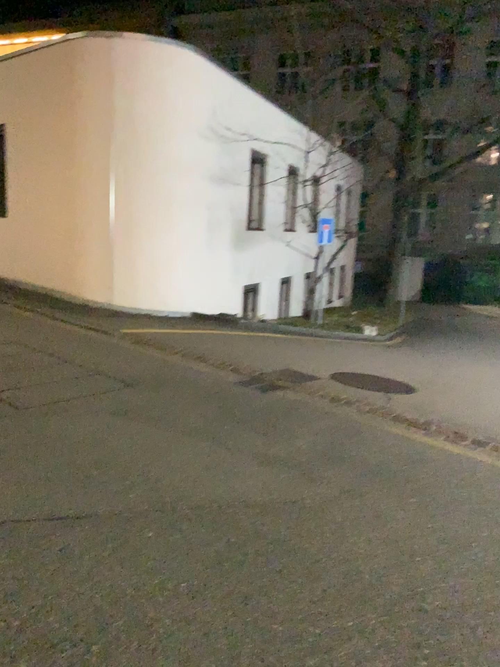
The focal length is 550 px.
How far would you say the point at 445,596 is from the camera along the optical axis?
2.61m

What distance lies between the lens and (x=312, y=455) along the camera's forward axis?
4113 mm

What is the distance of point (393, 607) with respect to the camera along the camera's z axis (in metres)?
2.50

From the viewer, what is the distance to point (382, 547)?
9.75 feet

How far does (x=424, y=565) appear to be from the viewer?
285 centimetres

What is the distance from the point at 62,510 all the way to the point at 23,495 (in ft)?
0.95

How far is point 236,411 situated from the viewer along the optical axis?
4930 mm

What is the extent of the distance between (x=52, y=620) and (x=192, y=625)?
1.84 feet

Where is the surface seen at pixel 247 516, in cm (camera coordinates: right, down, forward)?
(-1, 109, 317)

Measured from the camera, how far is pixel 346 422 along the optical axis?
4918mm

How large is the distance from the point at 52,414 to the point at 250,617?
2.63 metres

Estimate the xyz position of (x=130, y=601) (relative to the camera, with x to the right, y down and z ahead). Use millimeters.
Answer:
(-505, 1172, 2354)

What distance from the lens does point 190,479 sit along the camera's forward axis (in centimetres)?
355

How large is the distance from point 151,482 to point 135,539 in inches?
25.6

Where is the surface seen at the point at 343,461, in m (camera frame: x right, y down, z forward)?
(0.70, 0.99, 4.07)

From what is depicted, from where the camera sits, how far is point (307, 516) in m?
3.23
